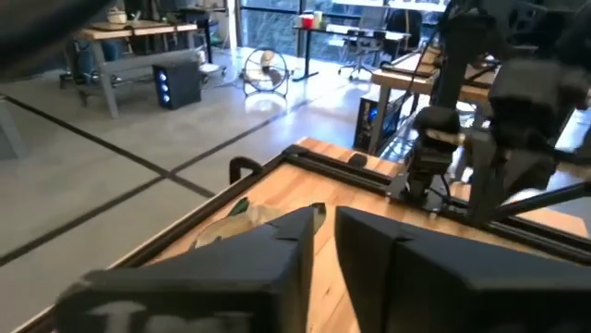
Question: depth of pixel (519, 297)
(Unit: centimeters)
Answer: Approximately 4.1 cm.

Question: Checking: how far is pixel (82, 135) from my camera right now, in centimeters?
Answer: Approximately 274.9 cm.

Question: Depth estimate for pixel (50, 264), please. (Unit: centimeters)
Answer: Approximately 153.8 cm.

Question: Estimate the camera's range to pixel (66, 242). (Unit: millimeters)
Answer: Approximately 1660 mm.

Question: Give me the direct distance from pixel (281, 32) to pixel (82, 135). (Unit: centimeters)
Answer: Approximately 350.8 cm.

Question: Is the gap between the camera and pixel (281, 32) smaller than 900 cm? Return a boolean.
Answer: True

